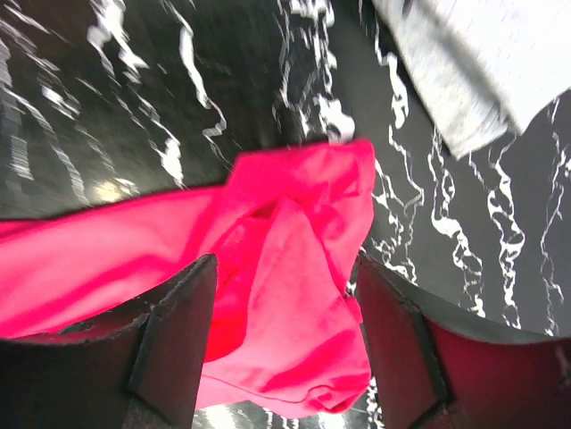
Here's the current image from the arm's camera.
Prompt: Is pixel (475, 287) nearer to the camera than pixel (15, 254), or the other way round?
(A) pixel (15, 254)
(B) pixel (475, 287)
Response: (A) pixel (15, 254)

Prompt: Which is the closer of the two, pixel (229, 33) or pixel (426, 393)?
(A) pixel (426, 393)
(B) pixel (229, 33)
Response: (A) pixel (426, 393)

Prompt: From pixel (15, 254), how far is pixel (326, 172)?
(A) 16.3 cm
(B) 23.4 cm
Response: (B) 23.4 cm

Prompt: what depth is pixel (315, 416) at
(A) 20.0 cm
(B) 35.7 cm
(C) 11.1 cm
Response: (B) 35.7 cm

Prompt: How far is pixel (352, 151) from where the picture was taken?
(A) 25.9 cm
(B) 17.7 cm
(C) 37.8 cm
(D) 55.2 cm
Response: (A) 25.9 cm

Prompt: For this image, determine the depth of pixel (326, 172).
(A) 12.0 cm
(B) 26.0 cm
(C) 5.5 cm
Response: (B) 26.0 cm

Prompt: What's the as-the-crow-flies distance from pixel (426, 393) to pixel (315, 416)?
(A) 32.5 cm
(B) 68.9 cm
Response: (A) 32.5 cm

